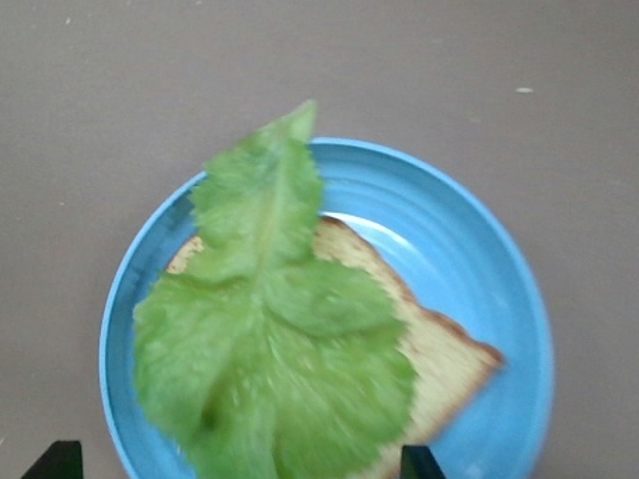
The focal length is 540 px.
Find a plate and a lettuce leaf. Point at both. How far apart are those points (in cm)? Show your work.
Plate: at (457, 258), depth ≈ 24.7 cm
Lettuce leaf: at (271, 370), depth ≈ 23.2 cm
Difference in the image plane ≈ 9.7 cm
Depth difference = 24.7 - 23.2 = 1.5 cm
Straight-line distance = √(difference in the image plane² + depth difference²) = √(9.7² + 1.5²) = 9.8 cm
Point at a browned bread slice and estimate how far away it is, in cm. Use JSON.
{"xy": [454, 363], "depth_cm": 23.6}
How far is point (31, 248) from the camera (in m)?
0.291
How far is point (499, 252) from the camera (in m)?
0.238
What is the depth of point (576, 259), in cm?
25.4
